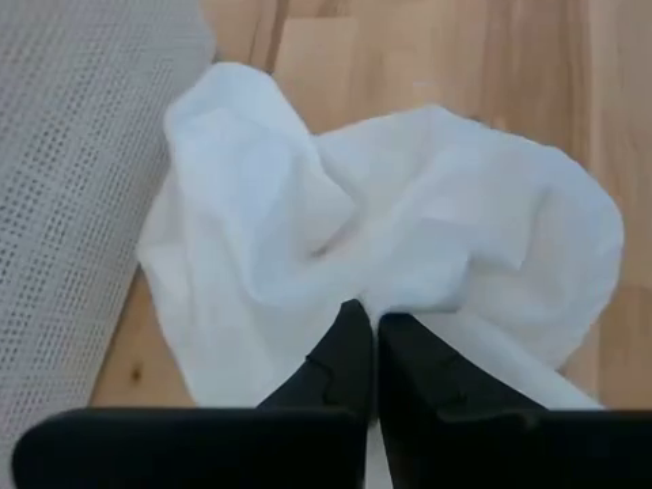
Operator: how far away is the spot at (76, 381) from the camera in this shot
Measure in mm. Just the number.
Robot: 216
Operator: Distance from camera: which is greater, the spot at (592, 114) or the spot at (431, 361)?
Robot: spot at (592, 114)
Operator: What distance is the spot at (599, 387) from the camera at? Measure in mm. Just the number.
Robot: 182
